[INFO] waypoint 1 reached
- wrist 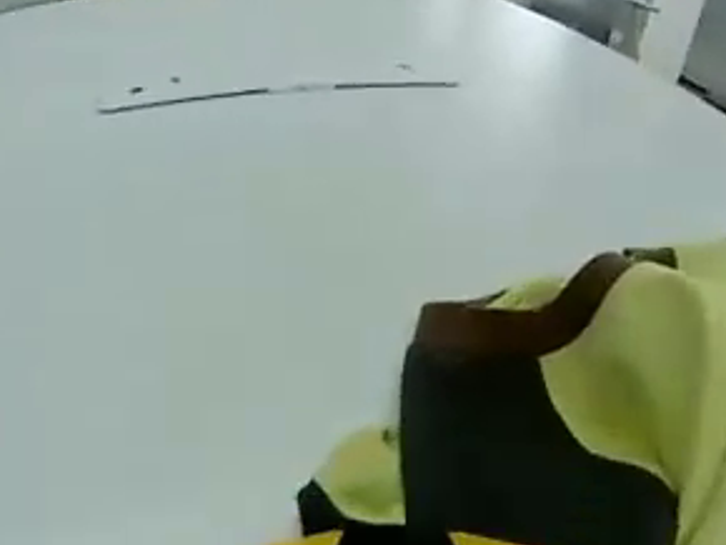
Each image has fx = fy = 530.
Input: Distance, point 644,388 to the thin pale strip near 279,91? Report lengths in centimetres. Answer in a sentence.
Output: The direct distance between point 644,388 and the thin pale strip near 279,91 works out to 33.7 centimetres.
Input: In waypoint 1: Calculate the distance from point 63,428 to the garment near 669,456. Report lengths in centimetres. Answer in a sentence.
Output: The distance separating point 63,428 and the garment near 669,456 is roughly 19.2 centimetres.
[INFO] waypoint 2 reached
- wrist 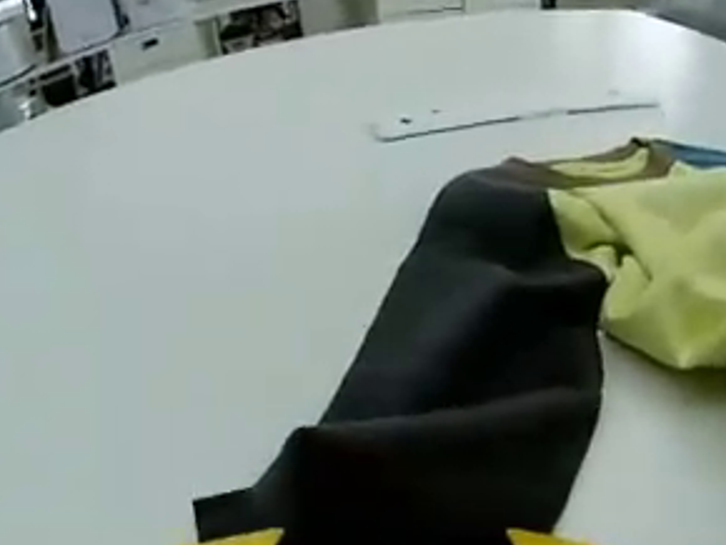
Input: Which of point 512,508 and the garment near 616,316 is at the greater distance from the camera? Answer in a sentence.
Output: Between point 512,508 and the garment near 616,316, the one lying at greater depth is the garment near 616,316.
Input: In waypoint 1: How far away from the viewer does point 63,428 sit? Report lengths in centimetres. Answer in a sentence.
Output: Measured from the camera, point 63,428 is 15.6 centimetres away.
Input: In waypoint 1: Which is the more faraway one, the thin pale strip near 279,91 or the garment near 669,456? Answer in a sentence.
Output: Comparing the garment near 669,456 and the thin pale strip near 279,91, the more distant object is the thin pale strip.
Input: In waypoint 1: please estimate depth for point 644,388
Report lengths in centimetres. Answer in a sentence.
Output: Point 644,388 sits 13.4 centimetres from the camera.
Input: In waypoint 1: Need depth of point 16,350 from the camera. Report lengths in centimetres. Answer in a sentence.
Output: Looking through the camera, point 16,350 is about 18.0 centimetres away.
